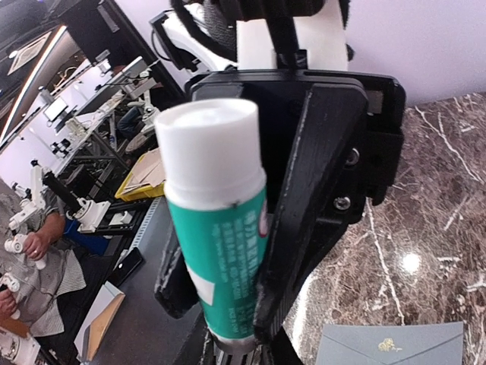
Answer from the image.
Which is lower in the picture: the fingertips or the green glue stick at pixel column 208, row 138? the fingertips
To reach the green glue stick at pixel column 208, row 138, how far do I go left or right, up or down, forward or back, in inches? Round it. left: 0 inches / up: 3 inches / back: 1 inch
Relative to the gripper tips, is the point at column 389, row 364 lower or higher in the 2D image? lower
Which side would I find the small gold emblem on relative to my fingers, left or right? right
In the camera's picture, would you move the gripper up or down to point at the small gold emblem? down
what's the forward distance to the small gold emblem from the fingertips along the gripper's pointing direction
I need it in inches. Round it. 3 inches
